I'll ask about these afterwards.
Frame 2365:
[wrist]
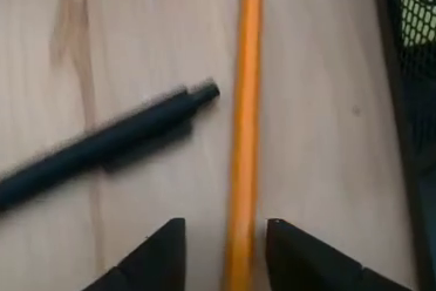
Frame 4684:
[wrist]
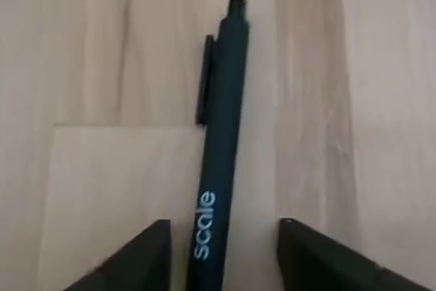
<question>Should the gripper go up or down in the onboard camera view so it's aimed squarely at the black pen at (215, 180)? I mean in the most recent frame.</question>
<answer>In the picture, up.</answer>
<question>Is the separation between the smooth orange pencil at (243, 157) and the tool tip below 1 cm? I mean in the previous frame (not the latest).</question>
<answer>nope</answer>
